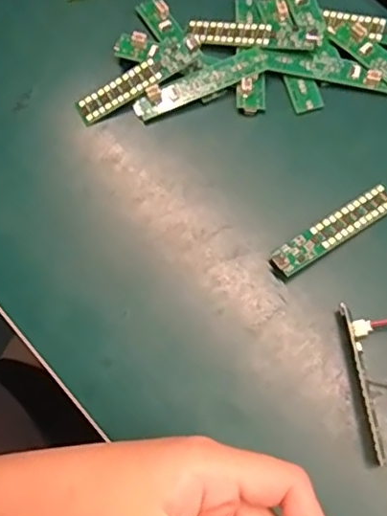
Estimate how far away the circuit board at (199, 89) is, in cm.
37.1
